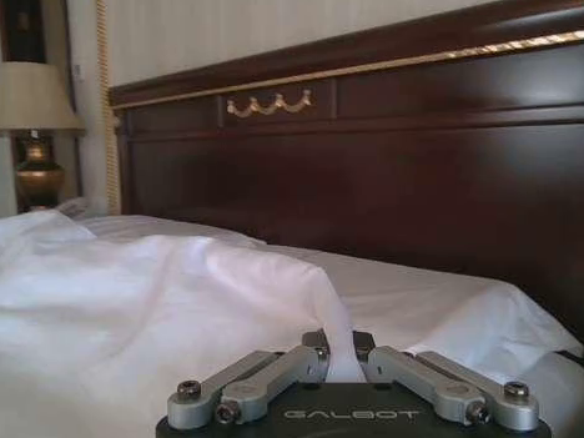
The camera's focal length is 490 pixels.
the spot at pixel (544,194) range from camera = 874 millimetres
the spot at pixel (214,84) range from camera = 1524 millimetres
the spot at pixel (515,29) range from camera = 858 millimetres
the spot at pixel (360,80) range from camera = 1146 millimetres
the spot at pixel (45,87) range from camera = 2222 millimetres
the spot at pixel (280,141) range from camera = 1367 millimetres
